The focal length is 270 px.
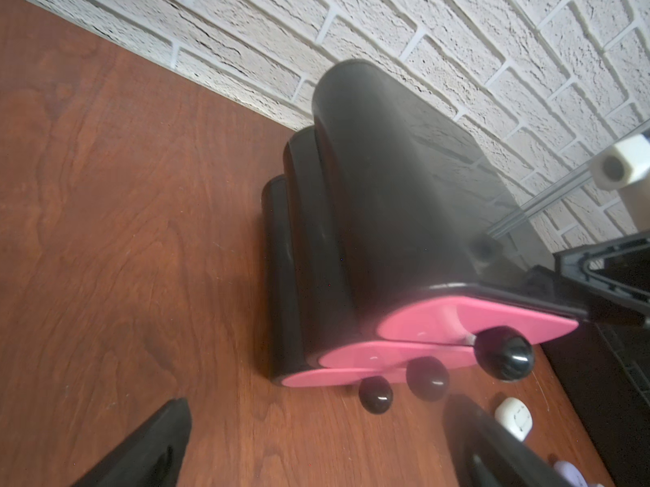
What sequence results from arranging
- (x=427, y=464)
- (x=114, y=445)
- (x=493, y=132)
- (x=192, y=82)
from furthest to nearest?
(x=493, y=132) → (x=192, y=82) → (x=427, y=464) → (x=114, y=445)

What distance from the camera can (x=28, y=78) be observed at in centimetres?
26.1

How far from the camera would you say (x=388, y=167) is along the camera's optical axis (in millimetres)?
169

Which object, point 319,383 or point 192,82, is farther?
point 192,82

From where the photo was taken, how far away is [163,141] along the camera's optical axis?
307 millimetres

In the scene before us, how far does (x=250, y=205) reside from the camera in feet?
1.07

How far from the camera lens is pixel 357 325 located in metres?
0.15

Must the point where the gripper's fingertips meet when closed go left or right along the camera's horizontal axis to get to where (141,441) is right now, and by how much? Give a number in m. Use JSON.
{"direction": "left", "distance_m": 0.046}

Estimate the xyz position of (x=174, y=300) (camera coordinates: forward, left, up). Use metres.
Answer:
(0.226, 0.127, -0.045)

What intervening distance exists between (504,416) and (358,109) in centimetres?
39.6

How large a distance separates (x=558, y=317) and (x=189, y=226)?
317 millimetres

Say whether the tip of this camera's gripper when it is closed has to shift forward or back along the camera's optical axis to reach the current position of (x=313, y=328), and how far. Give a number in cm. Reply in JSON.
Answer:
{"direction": "forward", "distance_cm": 7.8}

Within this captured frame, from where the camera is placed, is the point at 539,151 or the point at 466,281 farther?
the point at 539,151

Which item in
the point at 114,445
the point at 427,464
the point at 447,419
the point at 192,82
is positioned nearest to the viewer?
the point at 447,419

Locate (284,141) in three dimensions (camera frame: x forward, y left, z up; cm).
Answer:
(43.6, 6.4, 15.1)

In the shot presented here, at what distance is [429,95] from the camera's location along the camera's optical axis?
0.52 meters

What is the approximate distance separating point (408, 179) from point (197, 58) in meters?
0.41

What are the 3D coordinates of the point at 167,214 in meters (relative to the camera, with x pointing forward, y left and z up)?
(0.264, 0.153, 0.027)

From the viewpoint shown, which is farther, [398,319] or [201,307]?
[201,307]

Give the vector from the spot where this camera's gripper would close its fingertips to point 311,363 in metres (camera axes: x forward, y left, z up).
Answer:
(0.092, 0.008, -0.025)

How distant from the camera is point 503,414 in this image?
1.167ft

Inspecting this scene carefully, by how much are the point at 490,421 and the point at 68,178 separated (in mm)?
325

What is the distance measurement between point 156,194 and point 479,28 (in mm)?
522

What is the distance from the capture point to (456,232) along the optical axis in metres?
0.15

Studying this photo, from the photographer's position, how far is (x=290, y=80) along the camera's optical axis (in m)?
0.46

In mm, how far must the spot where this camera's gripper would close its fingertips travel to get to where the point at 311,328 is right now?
81

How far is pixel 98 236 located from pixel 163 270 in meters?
0.06
